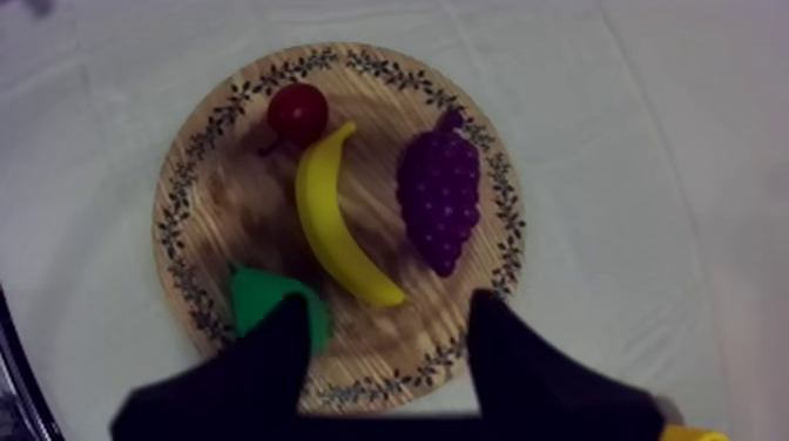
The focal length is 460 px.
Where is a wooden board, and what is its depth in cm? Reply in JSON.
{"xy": [226, 218], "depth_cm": 33.2}
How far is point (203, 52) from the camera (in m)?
0.34
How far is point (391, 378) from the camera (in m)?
0.35
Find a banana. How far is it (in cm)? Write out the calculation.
Location: (343, 259)
Opposite edges: (318, 142), (364, 299)
Apparent size = √((364 − 318)² + (299 − 142)²) = 164 px
Physical size ≈ 12.2 cm
Distance from the camera = focal length × physical size ÷ apparent size = 460 × 12.2 ÷ 164 = 34.2 cm
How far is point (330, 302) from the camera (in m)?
0.35
